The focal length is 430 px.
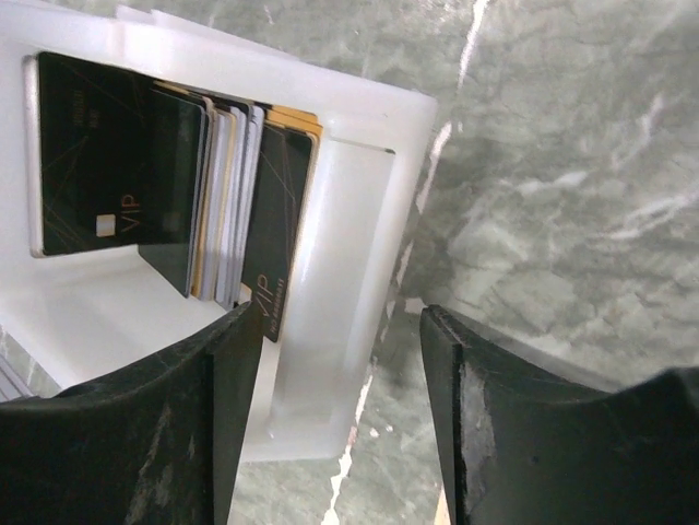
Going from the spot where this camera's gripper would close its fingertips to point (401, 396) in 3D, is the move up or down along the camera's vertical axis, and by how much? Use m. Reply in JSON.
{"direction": "down", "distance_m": 0.036}

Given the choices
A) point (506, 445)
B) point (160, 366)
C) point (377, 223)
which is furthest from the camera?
point (377, 223)

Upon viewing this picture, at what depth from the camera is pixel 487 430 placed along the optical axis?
2.81 inches

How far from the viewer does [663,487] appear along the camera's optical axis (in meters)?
0.036

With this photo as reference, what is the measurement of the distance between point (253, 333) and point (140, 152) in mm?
121

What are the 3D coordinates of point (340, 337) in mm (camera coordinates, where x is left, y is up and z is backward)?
(5, -22, -121)

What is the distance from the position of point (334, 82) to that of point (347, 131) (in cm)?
1.1

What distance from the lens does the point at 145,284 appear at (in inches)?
8.12

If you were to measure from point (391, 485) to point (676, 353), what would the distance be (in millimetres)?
116

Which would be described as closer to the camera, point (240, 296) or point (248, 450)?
point (248, 450)

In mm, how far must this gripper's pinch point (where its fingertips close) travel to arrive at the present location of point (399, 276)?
23

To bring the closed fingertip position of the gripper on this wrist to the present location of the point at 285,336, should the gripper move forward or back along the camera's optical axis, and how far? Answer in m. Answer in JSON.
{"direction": "back", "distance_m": 0.029}

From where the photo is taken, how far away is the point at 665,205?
11.0 centimetres

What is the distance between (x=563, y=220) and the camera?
12.4 centimetres

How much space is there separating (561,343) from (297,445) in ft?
0.283

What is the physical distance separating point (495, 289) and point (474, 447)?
68 mm

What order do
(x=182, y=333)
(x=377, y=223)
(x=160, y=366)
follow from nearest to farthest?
(x=160, y=366)
(x=377, y=223)
(x=182, y=333)

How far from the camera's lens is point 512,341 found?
138 mm

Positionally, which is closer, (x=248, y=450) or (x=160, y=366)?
(x=160, y=366)

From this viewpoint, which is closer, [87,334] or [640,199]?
[640,199]

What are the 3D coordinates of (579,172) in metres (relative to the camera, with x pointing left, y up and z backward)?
(-0.062, 0.024, -0.120)

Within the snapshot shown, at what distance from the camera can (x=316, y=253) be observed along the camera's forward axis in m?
0.112

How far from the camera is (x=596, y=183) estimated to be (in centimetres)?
11.8

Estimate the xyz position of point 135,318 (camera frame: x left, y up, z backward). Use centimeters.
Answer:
(9.5, -2.5, -18.3)

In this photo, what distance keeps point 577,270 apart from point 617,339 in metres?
0.022

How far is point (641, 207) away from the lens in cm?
11.3

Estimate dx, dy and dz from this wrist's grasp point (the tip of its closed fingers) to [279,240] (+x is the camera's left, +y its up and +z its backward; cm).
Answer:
(2.8, 2.5, -2.2)
